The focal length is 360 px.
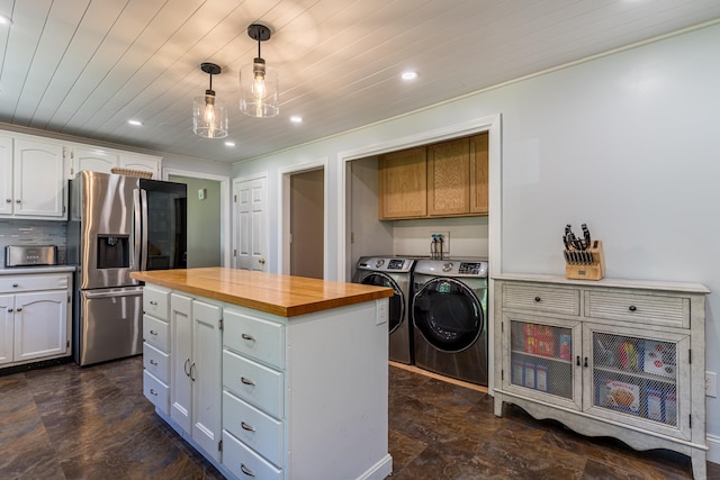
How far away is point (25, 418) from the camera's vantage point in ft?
7.71

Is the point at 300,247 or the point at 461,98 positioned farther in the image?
the point at 300,247

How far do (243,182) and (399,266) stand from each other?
2.79 metres

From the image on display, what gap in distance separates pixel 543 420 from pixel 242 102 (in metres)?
2.69

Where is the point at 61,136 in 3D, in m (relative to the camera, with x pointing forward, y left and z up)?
(3.78, 3.15, 1.09)

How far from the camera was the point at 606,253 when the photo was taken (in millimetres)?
2221

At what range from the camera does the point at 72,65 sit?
7.50ft

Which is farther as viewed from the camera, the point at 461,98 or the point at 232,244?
the point at 232,244

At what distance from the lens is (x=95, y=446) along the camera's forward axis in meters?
2.04

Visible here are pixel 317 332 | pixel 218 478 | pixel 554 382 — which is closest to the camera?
pixel 317 332

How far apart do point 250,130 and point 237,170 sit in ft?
5.51

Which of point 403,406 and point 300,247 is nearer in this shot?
point 403,406

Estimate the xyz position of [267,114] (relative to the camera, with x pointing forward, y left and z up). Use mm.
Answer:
(2045, 529, 719)

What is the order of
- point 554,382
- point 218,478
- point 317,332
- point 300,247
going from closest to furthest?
point 317,332 → point 218,478 → point 554,382 → point 300,247

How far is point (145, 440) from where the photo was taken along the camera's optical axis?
83.2 inches

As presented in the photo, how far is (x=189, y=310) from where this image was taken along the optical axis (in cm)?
192

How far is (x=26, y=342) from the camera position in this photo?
10.5ft

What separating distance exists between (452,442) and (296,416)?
3.86 ft

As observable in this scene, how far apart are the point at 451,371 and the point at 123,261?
130 inches

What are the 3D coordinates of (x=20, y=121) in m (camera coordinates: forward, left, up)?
(3.40, 3.22, 1.12)

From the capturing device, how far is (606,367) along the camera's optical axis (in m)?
2.00

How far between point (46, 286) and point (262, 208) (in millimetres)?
2309

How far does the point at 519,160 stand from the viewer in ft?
8.41
